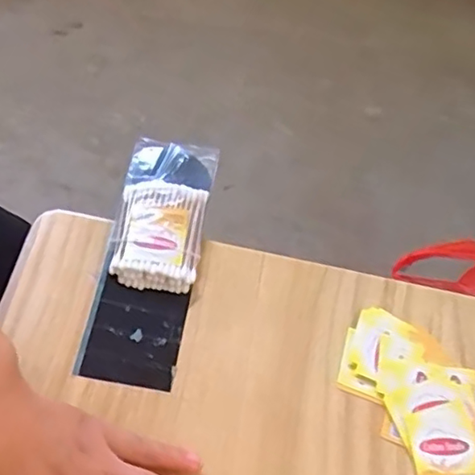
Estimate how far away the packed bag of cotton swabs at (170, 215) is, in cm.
41.1
